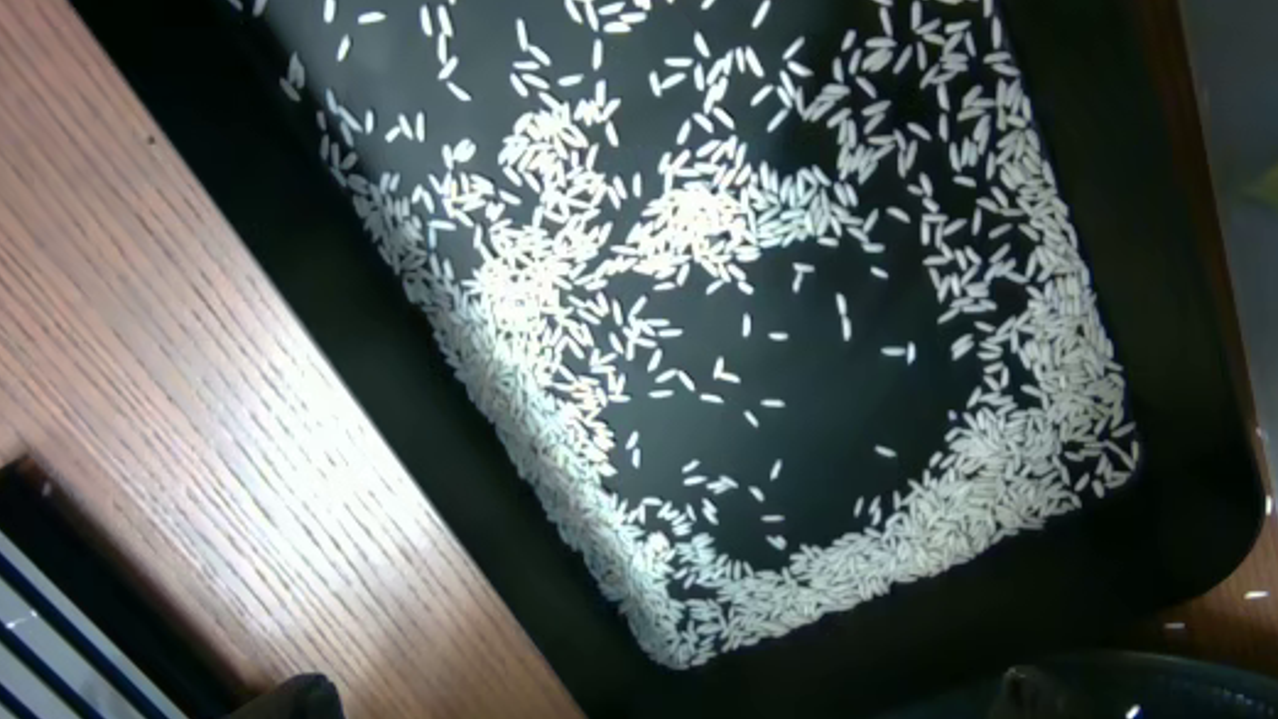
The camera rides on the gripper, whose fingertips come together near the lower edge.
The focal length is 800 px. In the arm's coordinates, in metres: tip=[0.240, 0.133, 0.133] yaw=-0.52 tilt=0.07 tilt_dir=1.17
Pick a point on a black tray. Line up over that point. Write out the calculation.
Black tray: pixel (1134, 553)
Going straight down, the gripper lands at: (673, 363)
Gap right in the image ≈ 0.132 m
Gap up in the image ≈ -0.049 m
Image right, in the arm's axes = (cos(yaw), sin(yaw)) = (cos(-0.52), sin(-0.52)) = (0.868, -0.497)
Image up, in the arm's axes = (-sin(yaw), cos(yaw)) = (0.497, 0.868)
Move = gap right × image right + gap up × image up = 0.132 × (0.868, -0.497) + (-0.049) × (0.497, 0.868) = (0.090, -0.108) m
New position = tip + move = (0.240, 0.133) + (0.090, -0.108) = (0.330, 0.025) m
Length of the move = √(0.090² + (-0.108)²) = 0.141 m
Lined up before moving (within 0.02 m)? 0.141 ≥ 0.02, so no
